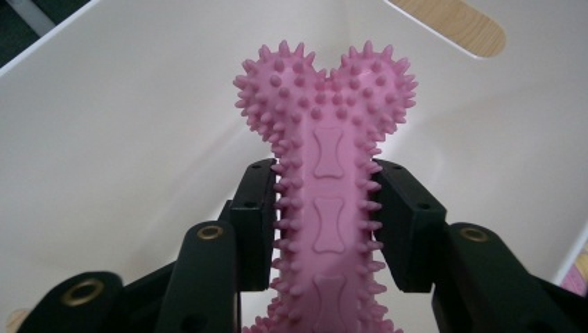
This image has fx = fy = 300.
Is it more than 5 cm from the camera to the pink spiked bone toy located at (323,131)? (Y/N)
Y.
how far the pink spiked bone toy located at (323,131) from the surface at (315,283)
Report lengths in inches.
1.7 in.
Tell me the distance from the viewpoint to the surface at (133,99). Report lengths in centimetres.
16.0 cm.
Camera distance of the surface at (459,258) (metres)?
0.061 m.
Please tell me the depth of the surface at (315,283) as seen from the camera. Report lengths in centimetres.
7.7 cm.
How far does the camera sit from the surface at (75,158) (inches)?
6.0 in.
